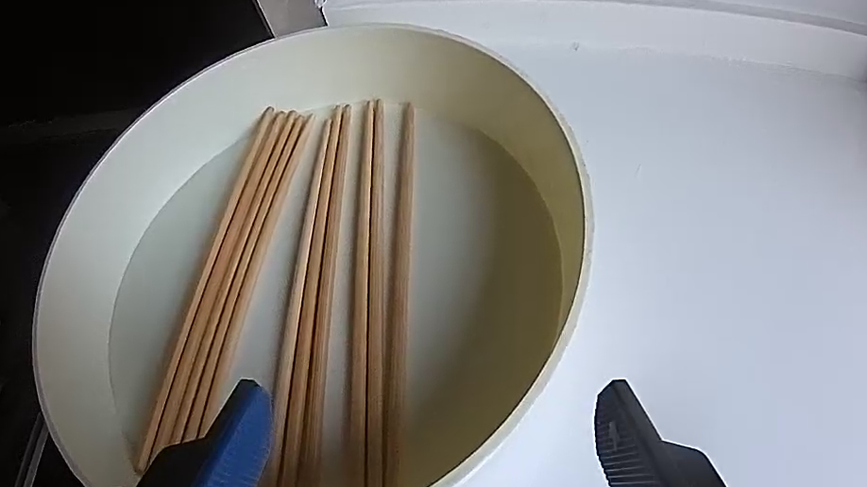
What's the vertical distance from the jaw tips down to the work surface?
14.7 cm
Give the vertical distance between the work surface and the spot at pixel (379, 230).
2.7 cm
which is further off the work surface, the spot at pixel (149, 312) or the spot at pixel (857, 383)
the spot at pixel (149, 312)
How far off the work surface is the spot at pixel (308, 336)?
2.8 cm
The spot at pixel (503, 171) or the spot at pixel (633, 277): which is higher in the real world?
the spot at pixel (503, 171)
